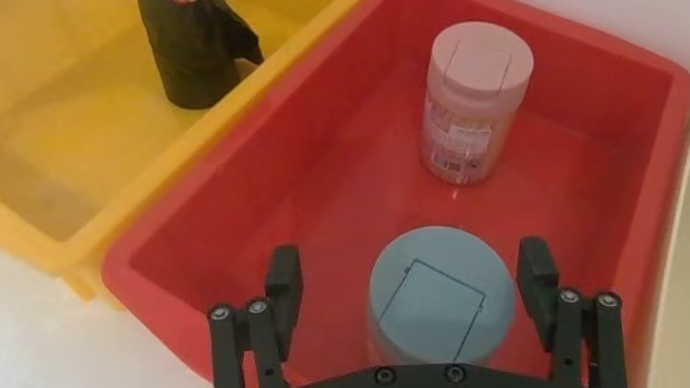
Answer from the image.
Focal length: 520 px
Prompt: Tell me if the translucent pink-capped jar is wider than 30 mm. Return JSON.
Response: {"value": true}

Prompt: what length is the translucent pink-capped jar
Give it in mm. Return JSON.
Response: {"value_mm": 90}

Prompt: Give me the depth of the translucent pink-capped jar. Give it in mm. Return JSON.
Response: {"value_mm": 244}

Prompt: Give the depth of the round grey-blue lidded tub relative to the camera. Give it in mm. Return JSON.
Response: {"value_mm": 169}

